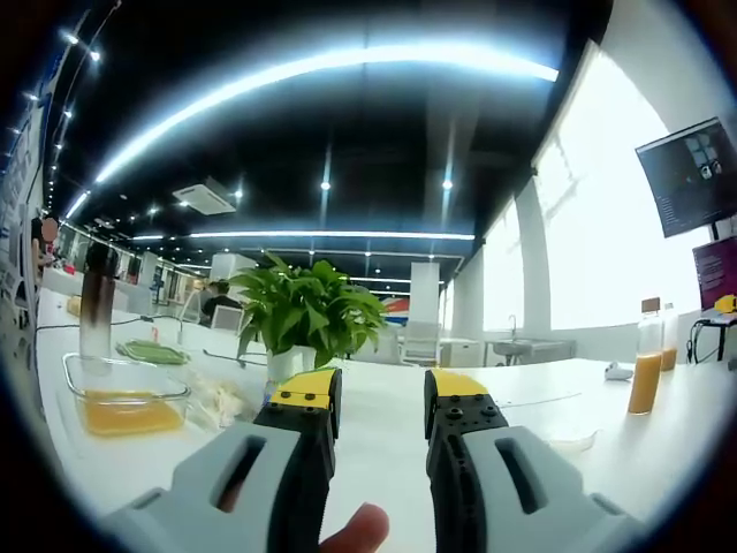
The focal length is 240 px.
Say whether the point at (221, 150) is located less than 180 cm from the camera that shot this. no
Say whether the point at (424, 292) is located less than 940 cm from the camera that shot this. yes
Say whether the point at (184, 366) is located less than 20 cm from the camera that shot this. no
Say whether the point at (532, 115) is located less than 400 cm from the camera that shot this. yes
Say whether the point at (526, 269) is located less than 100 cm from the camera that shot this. no
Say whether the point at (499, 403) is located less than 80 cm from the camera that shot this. yes
